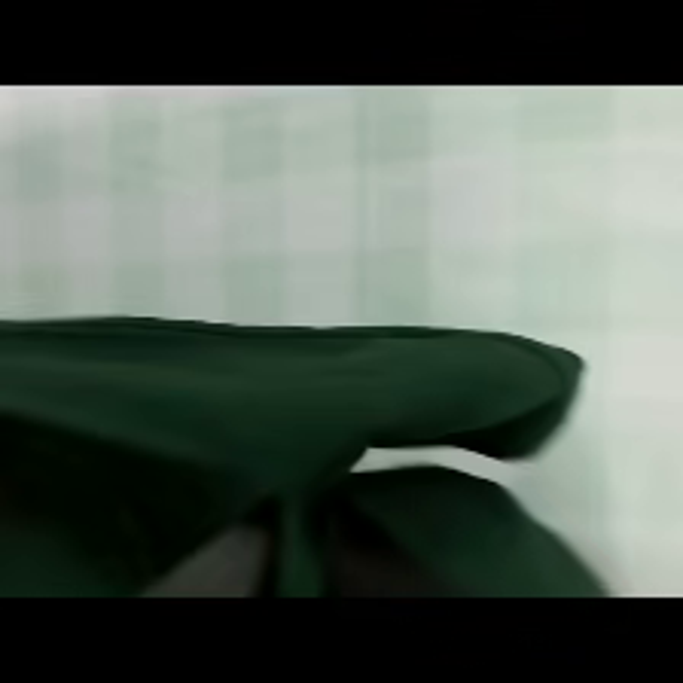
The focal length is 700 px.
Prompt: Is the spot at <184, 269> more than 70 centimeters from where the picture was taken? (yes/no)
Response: No

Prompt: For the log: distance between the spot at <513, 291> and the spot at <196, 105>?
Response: 19.6 centimeters

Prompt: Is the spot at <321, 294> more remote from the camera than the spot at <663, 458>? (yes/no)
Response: Yes

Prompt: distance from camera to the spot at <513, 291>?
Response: 31.1 centimeters

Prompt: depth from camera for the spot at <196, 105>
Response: 37.5 centimeters

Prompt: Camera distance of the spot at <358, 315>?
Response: 34.7 centimeters

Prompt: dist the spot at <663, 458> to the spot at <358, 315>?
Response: 14.9 centimeters

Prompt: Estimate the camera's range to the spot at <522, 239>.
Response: 30.7 centimeters

